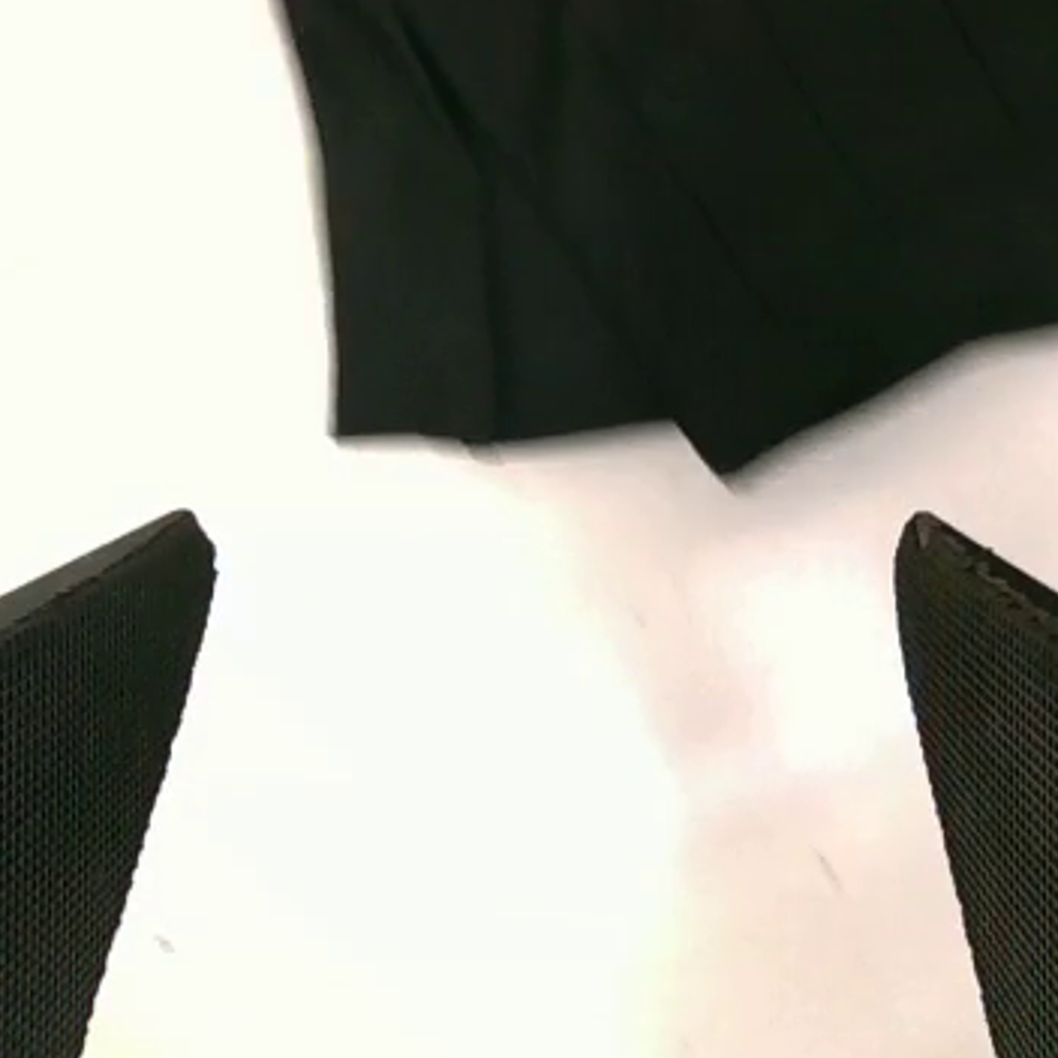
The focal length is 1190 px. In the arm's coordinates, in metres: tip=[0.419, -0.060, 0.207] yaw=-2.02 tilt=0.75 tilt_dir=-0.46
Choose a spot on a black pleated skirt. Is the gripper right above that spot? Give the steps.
Black pleated skirt: pixel (822, 19)
Going straight down, the gripper lands at: (566, 369)
Error right in the picture ~ 0.070 m
Error up in the picture ~ 0.097 m
Picture right, in the arm's axes = (cos(yaw), sin(yaw)) = (cos(-2.02), sin(-2.02)) = (-0.434, -0.901)
Picture up, in the arm's axes = (-sin(yaw), cos(yaw)) = (0.901, -0.434)
Move = error right * picture right + error up * picture up = 0.070 * (-0.434, -0.901) + 0.097 * (0.901, -0.434) = (0.057, -0.105) m
Target = tip + move = (0.419, -0.060) + (0.057, -0.105) = (0.476, -0.165) m
Distance to move = sqrt(0.057**2 + (-0.105)**2) = 0.119 m
Lined up (within 0.02 m)? 0.119 >= 0.02, so no
